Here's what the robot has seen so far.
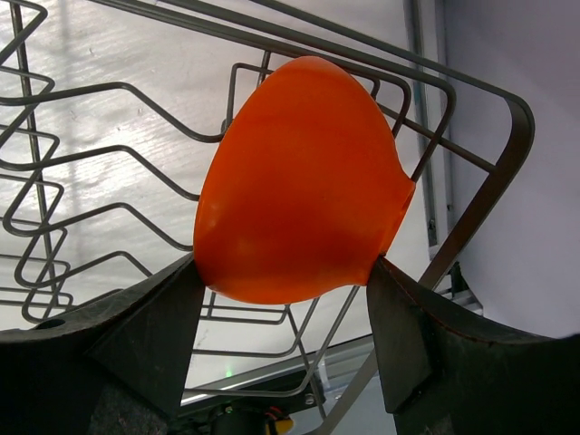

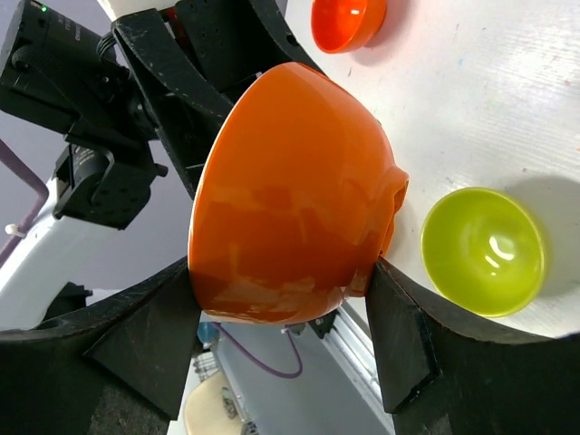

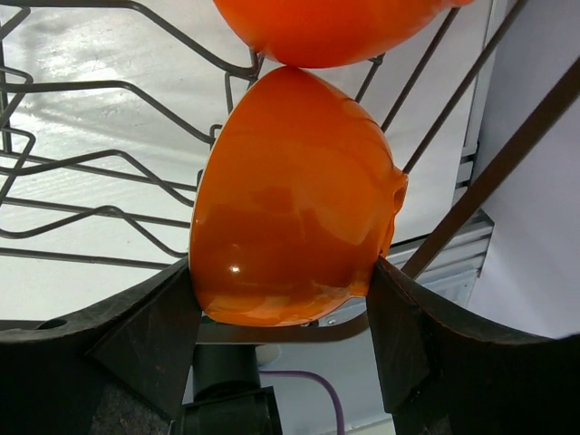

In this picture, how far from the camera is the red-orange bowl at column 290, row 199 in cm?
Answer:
The camera is 11 cm from the red-orange bowl at column 290, row 199.
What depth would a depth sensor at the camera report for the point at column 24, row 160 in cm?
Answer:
20 cm.
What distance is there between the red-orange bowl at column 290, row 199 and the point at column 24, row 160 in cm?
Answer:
Straight line: 19 cm.
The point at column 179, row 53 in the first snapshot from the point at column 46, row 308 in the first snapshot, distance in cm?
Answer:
Approximately 23 cm.
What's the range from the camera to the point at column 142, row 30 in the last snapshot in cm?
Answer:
That's 17 cm.
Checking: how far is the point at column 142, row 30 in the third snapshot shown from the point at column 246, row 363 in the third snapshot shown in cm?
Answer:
27 cm or so.
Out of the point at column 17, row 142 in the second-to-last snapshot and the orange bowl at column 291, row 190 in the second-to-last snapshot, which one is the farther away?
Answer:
The point at column 17, row 142 in the second-to-last snapshot is the more distant one.
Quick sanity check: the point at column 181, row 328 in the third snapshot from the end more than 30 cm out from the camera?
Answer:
nope
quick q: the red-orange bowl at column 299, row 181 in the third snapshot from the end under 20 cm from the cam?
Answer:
yep
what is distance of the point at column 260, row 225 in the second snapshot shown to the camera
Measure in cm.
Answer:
Somewhere near 11 cm.
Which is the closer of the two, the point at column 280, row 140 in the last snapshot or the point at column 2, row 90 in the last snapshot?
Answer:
The point at column 280, row 140 in the last snapshot is nearer.
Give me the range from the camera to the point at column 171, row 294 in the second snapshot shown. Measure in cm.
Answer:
That's 11 cm.
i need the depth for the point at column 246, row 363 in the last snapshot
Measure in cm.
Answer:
32 cm or so.
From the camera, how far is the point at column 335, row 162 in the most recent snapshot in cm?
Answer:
Roughly 12 cm.
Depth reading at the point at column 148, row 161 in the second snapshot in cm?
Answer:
Its depth is about 28 cm.
